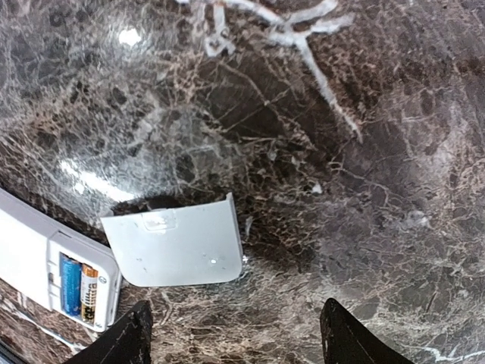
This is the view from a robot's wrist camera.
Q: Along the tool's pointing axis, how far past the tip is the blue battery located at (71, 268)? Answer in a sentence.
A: The remaining forward travel before the fingers are even with the blue battery located at (71, 268) is 1.1 centimetres.
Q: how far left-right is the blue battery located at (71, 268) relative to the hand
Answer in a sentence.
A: For the fingers to line up with the blue battery located at (71, 268), the hand should shift 7.7 centimetres left.
